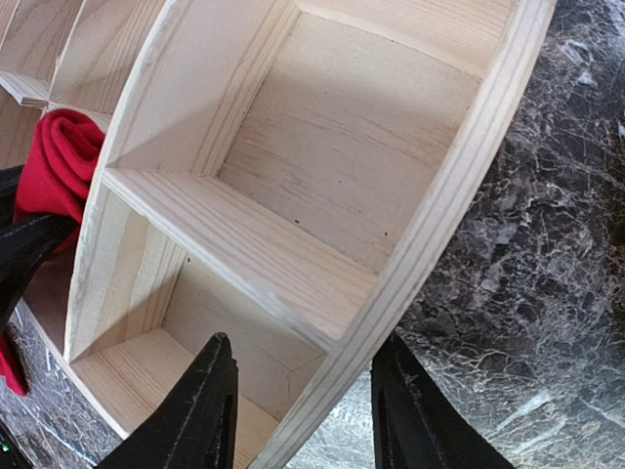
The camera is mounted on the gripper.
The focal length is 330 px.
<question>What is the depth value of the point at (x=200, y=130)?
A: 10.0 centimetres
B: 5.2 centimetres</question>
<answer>A: 10.0 centimetres</answer>
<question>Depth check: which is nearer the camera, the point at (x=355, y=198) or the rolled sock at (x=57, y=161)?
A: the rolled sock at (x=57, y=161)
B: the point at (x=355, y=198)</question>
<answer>A: the rolled sock at (x=57, y=161)</answer>
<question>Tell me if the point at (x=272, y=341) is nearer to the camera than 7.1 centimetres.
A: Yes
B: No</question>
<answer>B: No</answer>
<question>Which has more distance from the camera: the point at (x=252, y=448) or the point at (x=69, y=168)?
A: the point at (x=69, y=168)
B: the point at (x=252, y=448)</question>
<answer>B: the point at (x=252, y=448)</answer>
